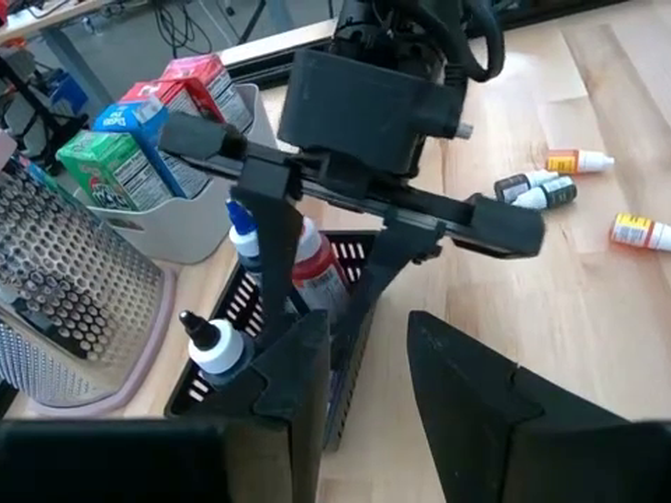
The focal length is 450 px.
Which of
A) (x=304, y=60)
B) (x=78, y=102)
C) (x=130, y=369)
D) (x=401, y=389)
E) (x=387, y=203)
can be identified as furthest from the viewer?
(x=78, y=102)

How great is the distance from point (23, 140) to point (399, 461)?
3.11 metres

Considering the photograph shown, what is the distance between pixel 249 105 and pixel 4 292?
302 mm

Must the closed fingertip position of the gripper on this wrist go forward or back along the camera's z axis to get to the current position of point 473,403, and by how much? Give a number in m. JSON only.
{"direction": "back", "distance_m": 0.039}

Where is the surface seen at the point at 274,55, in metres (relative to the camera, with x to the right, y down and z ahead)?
(-0.092, -0.298, 0.685)

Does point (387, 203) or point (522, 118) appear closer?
point (387, 203)

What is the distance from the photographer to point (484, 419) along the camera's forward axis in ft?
0.22

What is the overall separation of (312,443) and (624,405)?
243 mm

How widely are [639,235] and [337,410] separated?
0.23 m

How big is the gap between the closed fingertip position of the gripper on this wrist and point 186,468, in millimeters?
78

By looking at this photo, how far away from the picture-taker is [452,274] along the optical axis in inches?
13.69

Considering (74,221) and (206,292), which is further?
(206,292)

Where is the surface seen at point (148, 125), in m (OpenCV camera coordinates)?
(-0.166, -0.113, 0.400)

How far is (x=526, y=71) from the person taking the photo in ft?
1.60

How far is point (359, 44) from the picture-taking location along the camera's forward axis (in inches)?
8.00

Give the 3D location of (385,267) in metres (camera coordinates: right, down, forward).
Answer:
(0.023, 0.007, 0.211)

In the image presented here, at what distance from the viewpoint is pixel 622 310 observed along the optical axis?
0.29m

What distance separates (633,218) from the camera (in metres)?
0.31

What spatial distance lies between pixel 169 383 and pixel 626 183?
1.298ft

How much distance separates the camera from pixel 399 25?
0.20 meters

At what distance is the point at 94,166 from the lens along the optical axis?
39.5 centimetres

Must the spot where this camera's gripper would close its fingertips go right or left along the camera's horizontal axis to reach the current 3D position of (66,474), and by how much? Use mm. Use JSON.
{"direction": "left", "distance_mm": 30}

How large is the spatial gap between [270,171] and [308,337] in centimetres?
13.4

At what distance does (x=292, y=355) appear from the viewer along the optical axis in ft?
0.26

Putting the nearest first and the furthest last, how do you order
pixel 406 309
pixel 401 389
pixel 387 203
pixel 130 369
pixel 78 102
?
pixel 387 203, pixel 401 389, pixel 406 309, pixel 130 369, pixel 78 102

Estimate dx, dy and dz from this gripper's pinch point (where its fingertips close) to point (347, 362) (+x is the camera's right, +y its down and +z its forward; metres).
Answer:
(-0.002, 0.047, 0.163)

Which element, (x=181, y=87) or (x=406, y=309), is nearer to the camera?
(x=406, y=309)
